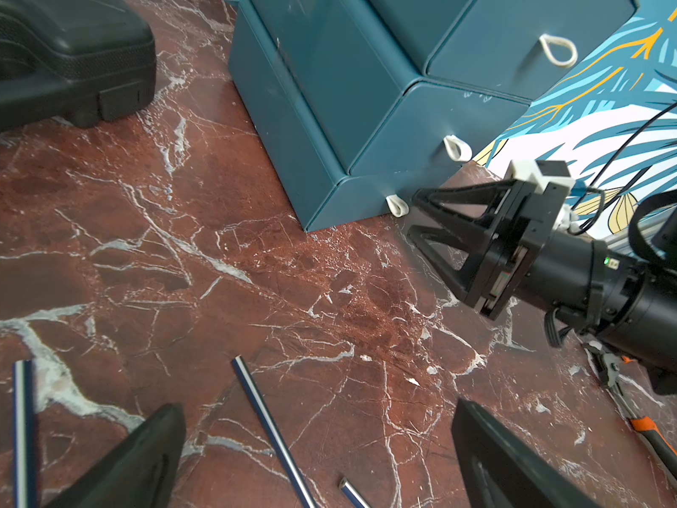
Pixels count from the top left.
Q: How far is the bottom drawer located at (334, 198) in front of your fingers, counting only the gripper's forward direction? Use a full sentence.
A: The approach depth from the fingertips to the bottom drawer located at (334, 198) is about 159 mm.
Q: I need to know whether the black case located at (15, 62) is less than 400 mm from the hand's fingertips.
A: yes
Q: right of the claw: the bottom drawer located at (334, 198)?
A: yes
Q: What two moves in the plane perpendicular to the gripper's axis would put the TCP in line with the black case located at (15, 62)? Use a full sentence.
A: The in-plane displacement from the gripper axis to the black case located at (15, 62) amounts to 189 mm to the left and 107 mm up.
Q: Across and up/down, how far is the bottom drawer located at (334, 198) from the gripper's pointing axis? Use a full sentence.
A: In the gripper's frame, pointing the fingers straight at the bottom drawer located at (334, 198) calls for a shift of 13 mm to the right and 21 mm up.
